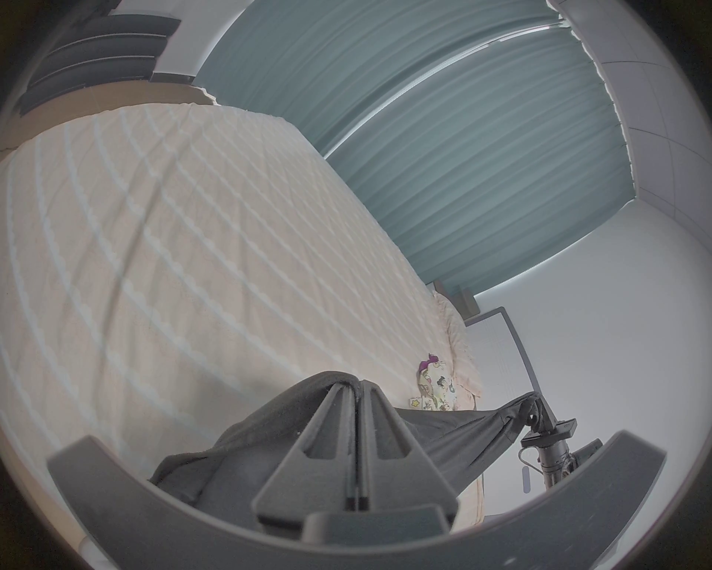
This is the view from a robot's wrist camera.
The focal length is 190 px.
The depth of pixel column 326, row 241 is 0.59 m.
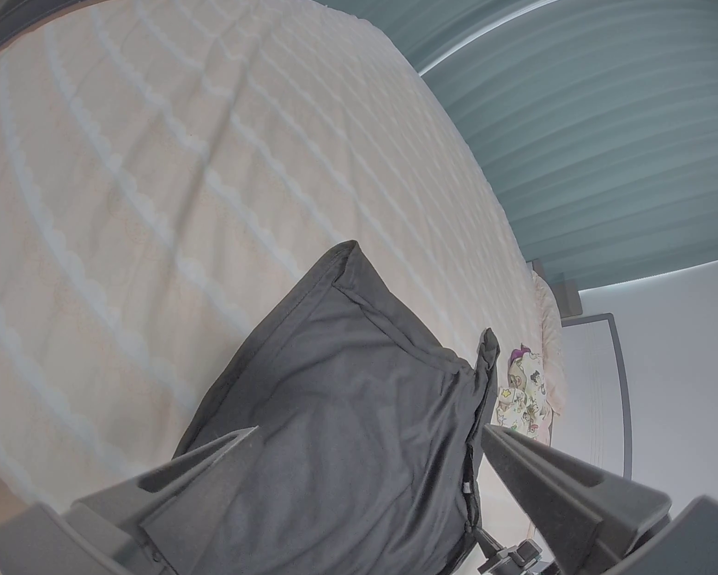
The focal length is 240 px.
The depth of pixel column 576, row 199 is 1.08 m.
